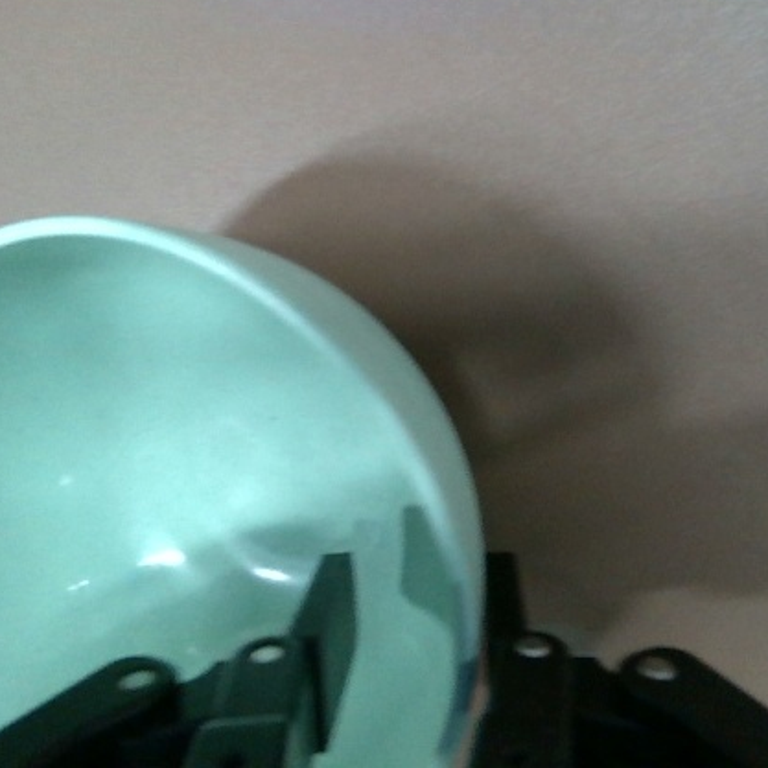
Counting only the direction the gripper points, the green bowl at (135, 422) is ahead of the jaw tips by 1.9 centimetres.
The green bowl at (135, 422) is positioned to the gripper's left.
